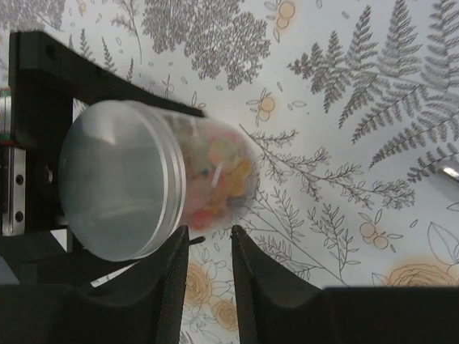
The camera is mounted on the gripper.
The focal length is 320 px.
**Question:** Am I, at my fingertips, closer than 10 centimeters to the round silver metal lid?
A. No
B. Yes
**Answer:** B

